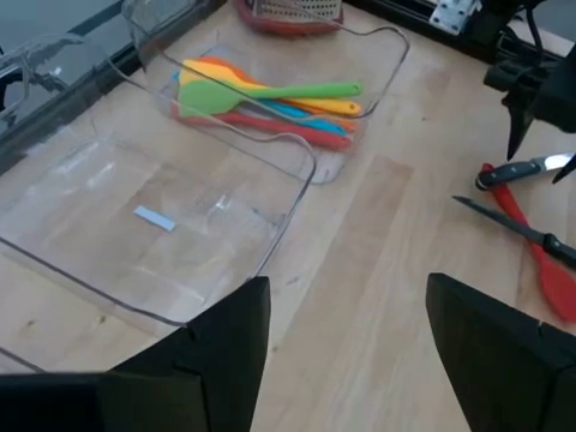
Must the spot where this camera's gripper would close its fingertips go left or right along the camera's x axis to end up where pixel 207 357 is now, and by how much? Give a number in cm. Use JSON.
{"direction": "left", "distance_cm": 2.9}

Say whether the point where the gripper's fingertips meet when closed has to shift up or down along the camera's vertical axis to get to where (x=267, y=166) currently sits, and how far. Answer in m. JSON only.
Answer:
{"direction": "up", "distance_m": 0.073}

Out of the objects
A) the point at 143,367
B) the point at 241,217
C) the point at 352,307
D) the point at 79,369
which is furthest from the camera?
the point at 241,217

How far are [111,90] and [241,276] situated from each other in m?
0.27

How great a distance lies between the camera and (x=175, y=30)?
51.1 centimetres

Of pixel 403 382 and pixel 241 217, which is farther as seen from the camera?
pixel 241 217

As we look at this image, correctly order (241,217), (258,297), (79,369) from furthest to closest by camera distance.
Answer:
(241,217), (79,369), (258,297)

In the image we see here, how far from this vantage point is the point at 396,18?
23.92 inches

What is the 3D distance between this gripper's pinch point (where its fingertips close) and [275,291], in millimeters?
240

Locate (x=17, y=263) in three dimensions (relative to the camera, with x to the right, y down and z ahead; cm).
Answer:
(-22.0, 3.9, 32.6)

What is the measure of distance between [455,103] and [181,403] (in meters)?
0.56

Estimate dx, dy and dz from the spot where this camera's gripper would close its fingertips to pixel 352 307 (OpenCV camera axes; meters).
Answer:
(0.041, 0.061, 0.234)

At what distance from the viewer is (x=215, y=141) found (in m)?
0.43

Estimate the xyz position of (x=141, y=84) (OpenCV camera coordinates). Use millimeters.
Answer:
(-168, -151, 456)

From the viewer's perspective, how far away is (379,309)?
1.131 feet

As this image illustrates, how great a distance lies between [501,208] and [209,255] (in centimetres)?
32.4

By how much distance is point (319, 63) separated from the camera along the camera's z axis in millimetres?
527

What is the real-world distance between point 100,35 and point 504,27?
56.5 centimetres

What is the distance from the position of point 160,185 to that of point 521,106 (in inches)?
15.22

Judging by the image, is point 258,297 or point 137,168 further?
point 137,168

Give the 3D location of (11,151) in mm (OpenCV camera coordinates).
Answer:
(-254, -59, 370)

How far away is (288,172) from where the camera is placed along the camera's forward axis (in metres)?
0.42

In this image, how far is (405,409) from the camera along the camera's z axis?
0.30 metres

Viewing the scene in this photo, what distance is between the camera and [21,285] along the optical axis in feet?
1.04

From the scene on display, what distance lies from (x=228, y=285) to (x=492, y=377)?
11.21 inches

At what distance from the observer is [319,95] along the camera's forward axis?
0.45 m
